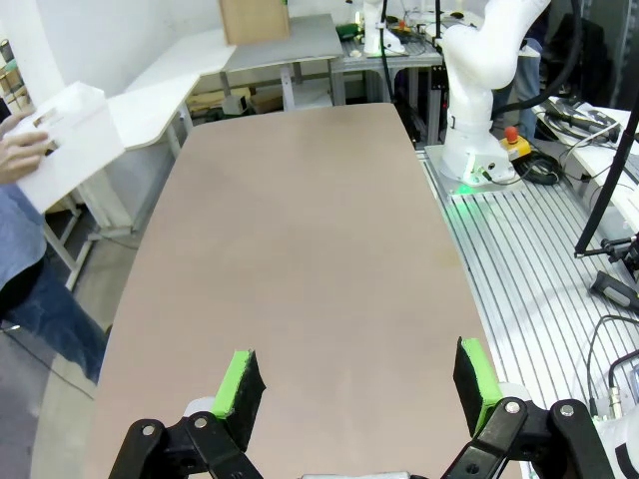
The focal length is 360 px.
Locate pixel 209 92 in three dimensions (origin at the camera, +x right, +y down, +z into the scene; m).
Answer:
(-1.181, -1.611, 3.420)

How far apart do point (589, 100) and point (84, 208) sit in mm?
4135

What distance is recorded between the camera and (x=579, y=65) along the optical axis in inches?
78.38

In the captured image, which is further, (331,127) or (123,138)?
(123,138)

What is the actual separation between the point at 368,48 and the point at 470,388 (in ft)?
6.909

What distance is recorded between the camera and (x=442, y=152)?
939 mm

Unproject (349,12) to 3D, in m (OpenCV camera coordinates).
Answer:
(0.222, -1.882, 2.481)

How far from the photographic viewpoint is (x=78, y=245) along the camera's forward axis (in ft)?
7.027

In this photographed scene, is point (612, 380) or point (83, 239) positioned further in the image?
point (83, 239)

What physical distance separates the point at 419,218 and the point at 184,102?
1072 mm

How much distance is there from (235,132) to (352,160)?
37.2cm

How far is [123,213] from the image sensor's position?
2029 mm

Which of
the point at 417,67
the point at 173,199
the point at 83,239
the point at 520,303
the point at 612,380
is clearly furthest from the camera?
the point at 83,239

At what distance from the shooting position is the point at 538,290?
0.668 meters

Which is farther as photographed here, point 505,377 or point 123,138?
point 123,138

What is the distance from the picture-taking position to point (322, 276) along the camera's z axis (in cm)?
58.4

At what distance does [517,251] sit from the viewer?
74.6 cm

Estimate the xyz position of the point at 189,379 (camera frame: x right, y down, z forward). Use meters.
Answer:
(-0.192, 0.193, 0.475)

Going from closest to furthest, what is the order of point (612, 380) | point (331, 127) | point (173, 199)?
1. point (612, 380)
2. point (173, 199)
3. point (331, 127)

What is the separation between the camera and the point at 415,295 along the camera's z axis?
1.765ft

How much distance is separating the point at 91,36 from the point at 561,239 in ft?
8.175

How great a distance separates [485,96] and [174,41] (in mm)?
3064

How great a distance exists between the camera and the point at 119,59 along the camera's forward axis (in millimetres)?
1930
